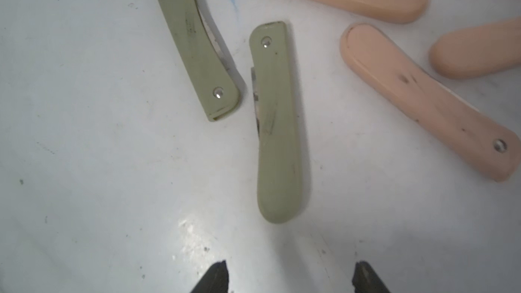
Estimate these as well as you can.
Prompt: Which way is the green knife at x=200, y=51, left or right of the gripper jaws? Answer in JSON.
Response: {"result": "left"}

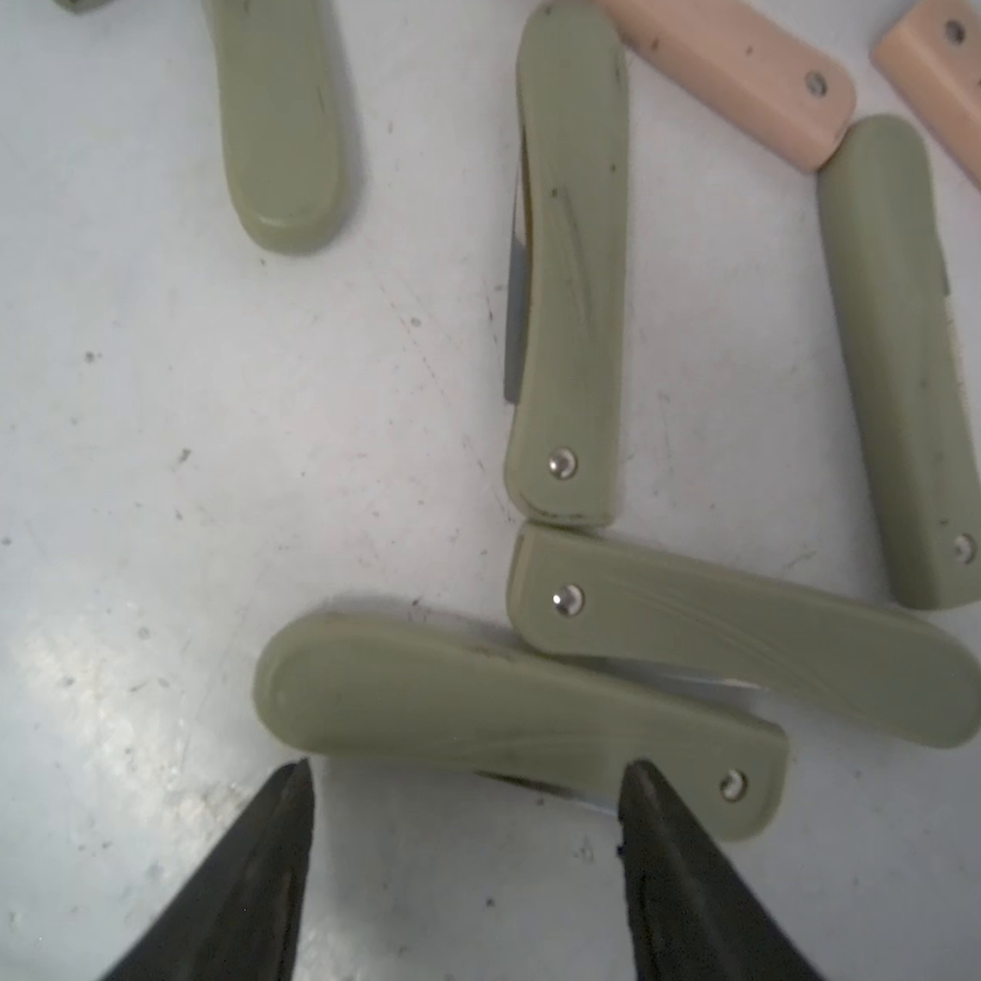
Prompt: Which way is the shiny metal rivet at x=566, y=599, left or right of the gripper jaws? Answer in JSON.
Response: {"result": "right"}

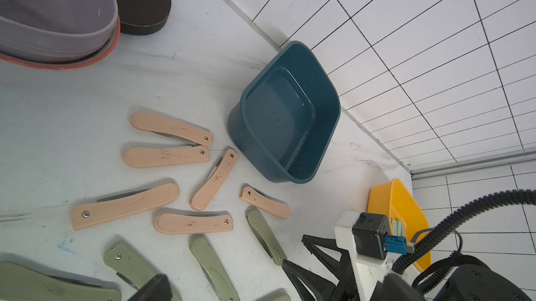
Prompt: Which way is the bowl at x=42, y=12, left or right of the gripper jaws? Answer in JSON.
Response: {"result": "left"}

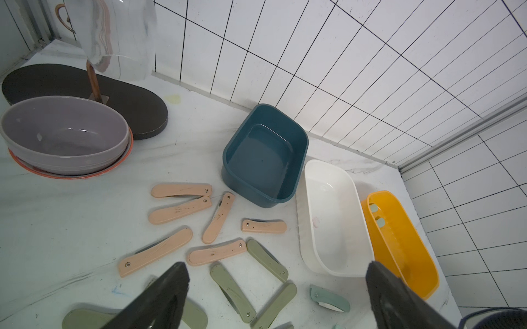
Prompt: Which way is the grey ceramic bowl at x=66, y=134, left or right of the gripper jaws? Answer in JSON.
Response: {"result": "left"}

